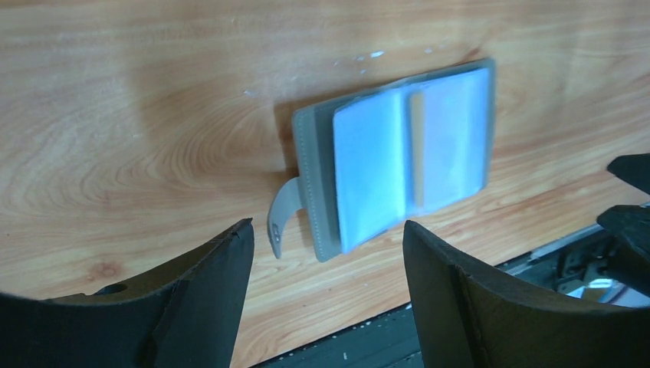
The Euclidean distance from the narrow tan strip at pixel (416,146) to the spot at pixel (486,205) measures 12 centimetres.
Between the narrow tan strip at pixel (416,146) and the spot at pixel (486,205), the one that comes first in depth is the narrow tan strip at pixel (416,146).
Relative to the camera, the spot at pixel (20,63) sits at a depth of 14 centimetres.
Looking through the camera, the spot at pixel (454,309) is about 9 centimetres away.
